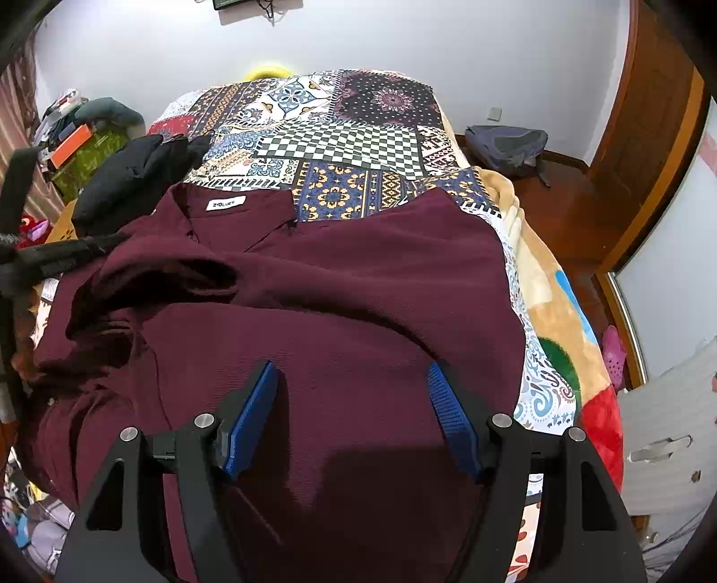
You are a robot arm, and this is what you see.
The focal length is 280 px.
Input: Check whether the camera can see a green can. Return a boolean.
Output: False
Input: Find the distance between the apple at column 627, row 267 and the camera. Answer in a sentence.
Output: There isn't an apple in this view.
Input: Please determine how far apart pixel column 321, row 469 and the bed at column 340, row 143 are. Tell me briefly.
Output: Approximately 473 millimetres.
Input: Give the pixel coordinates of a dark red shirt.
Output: column 340, row 292
